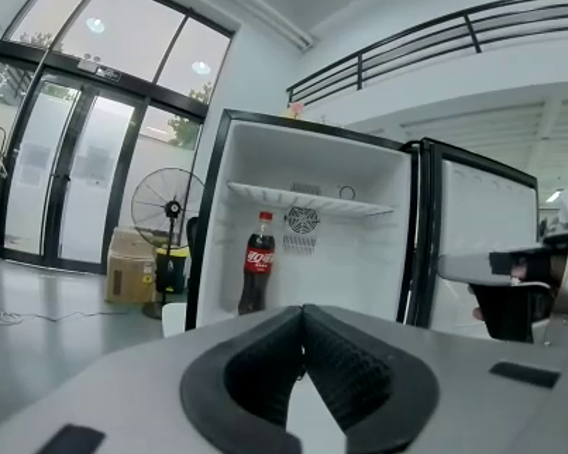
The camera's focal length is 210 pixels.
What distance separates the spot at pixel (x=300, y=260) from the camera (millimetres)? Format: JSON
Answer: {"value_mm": 589}
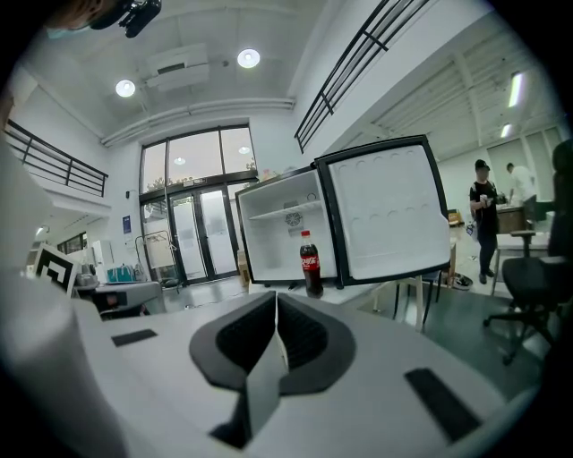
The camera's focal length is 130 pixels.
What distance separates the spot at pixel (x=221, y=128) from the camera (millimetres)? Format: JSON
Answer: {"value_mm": 3430}
